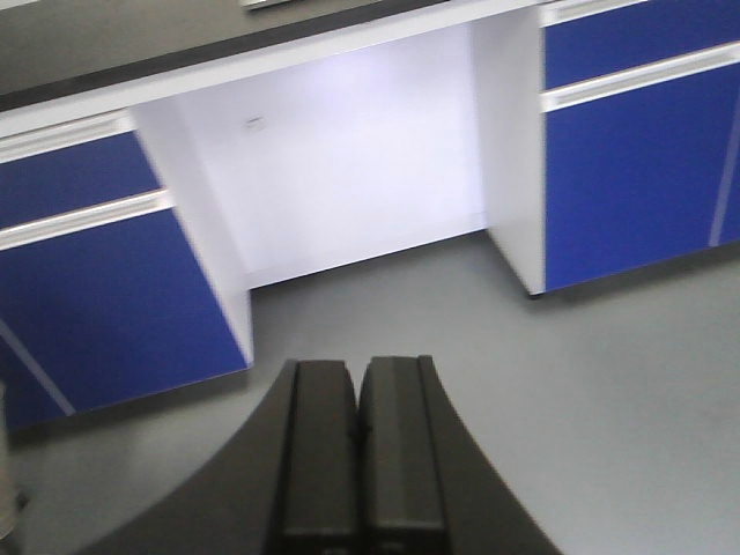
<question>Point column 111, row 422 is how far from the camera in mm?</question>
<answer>Close to 1287 mm.</answer>
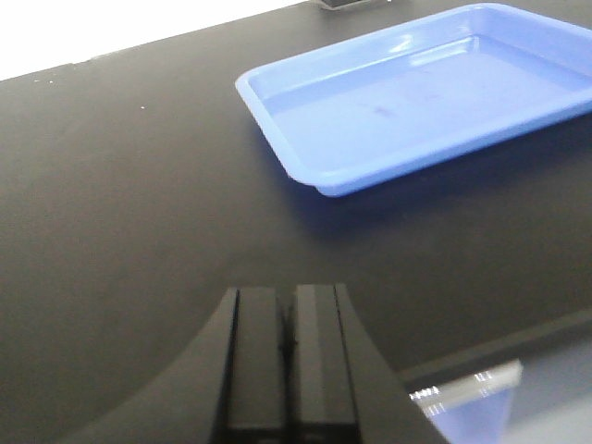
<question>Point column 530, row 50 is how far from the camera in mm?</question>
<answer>Close to 487 mm.</answer>
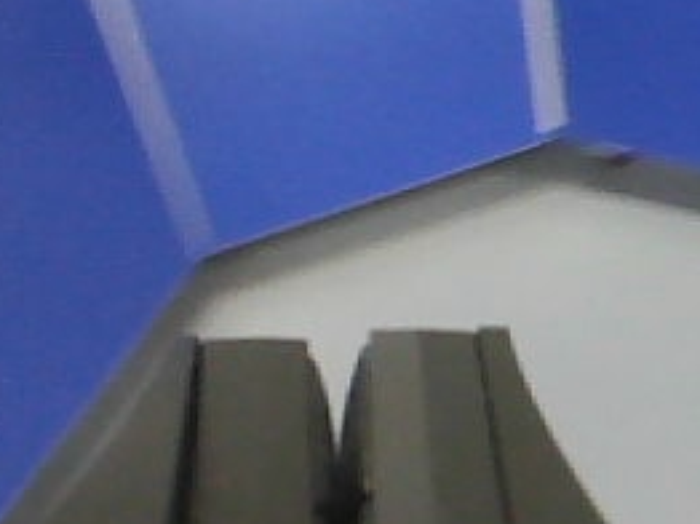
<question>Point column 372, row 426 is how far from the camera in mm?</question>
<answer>Close to 105 mm.</answer>
